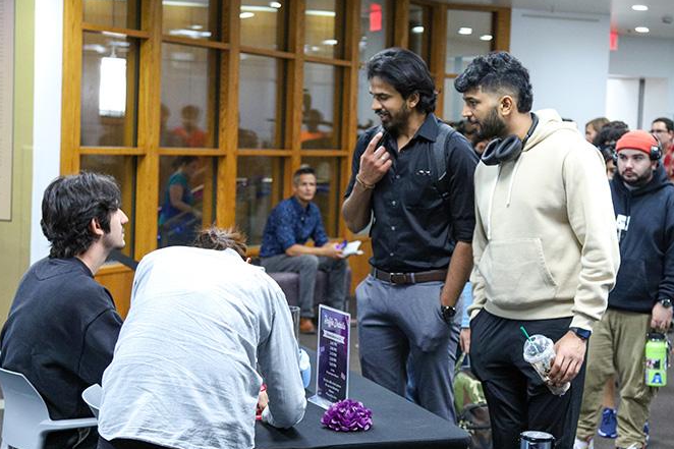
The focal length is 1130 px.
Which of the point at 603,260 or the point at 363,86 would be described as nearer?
the point at 603,260

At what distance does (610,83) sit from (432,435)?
51.8ft

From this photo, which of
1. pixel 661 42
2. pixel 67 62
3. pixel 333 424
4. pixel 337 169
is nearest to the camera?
pixel 333 424

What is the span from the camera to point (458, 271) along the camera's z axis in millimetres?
3640

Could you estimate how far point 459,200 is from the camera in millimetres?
3662

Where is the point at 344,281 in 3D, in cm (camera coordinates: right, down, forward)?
(6, 43, 854)

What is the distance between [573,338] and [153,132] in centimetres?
548

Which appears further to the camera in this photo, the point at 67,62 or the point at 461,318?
the point at 67,62

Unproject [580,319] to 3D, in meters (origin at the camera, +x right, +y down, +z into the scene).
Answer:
(0.65, 0.25, 3.00)

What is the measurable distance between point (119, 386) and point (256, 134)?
22.9 feet

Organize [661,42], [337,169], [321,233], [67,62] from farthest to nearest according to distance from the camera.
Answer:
[661,42] → [337,169] → [321,233] → [67,62]

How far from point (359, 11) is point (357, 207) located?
6.79 metres

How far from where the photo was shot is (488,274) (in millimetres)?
3257

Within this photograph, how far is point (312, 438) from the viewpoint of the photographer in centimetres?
278

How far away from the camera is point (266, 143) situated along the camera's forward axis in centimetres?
950

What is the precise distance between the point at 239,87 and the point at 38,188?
2.40m

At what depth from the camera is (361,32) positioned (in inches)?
412

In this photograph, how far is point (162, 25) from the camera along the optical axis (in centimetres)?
808

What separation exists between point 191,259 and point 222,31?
643 centimetres

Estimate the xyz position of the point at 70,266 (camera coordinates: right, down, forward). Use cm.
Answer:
(-73, 12, 314)

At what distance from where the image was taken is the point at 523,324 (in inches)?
125

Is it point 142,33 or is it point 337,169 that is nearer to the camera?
point 142,33

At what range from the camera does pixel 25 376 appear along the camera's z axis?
3153 millimetres
